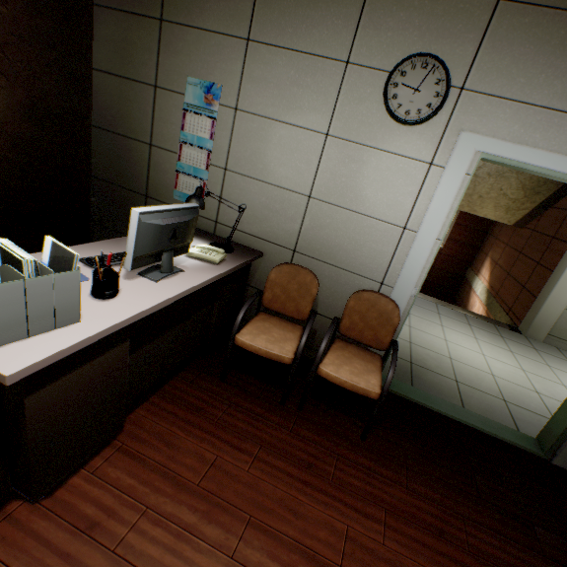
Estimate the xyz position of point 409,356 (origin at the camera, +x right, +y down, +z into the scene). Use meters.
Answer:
(1.47, 0.85, 3.60)

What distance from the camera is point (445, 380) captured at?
3322 millimetres

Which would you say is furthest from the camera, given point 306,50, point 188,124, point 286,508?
point 188,124

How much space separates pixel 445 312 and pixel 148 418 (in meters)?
4.89

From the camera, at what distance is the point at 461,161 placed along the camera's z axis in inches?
86.2

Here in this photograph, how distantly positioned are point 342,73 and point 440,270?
9085 mm

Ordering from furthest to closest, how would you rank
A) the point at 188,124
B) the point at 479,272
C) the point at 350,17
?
the point at 479,272
the point at 188,124
the point at 350,17

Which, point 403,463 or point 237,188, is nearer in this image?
point 403,463

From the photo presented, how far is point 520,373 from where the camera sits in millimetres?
3904

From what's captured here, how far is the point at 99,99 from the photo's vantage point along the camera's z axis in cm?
311

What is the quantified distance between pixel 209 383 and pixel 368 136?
2.24 metres

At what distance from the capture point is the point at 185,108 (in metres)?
2.82

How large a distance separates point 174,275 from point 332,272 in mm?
1360

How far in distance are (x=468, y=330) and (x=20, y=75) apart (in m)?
5.90

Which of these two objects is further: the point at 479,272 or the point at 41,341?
the point at 479,272

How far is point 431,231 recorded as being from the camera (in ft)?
7.82

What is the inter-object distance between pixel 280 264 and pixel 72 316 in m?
1.60

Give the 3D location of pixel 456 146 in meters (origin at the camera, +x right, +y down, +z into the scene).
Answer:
(1.21, -0.96, 2.18)

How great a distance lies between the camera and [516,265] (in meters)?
6.55

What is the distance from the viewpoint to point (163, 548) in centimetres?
144

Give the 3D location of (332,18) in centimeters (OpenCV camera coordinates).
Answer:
(35, -188, 225)

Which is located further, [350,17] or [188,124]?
[188,124]

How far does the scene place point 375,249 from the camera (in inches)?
102
